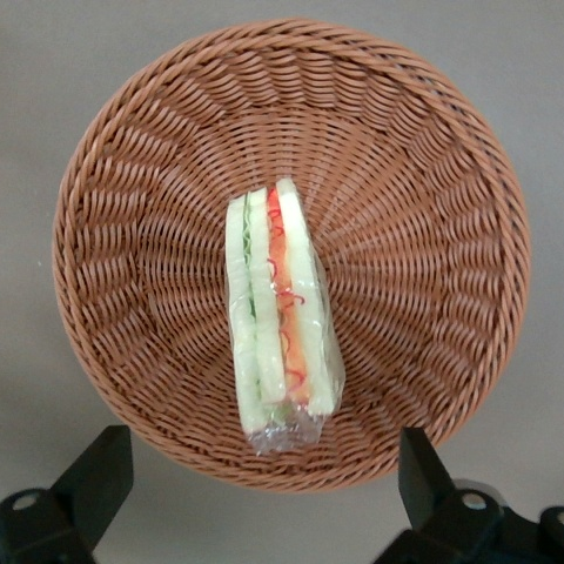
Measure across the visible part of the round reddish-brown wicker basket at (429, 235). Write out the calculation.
Actual size ≈ 28.8 cm
Opposite edges: (53, 255), (529, 255)
Apparent size = 529 - 53 = 476 px
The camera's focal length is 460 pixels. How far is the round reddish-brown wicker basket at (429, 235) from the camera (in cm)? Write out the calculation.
Depth = focal length * actual size / apparent size = 460 * 28.8 / 476 = 27.8 cm
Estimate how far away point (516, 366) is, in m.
0.34
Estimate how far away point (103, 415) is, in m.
0.37
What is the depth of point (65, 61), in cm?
30.9
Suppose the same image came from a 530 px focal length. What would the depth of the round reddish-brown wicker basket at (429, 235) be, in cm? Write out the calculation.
Depth = focal length * actual size / apparent size = 530 * 28.8 / 476 = 32.1 cm
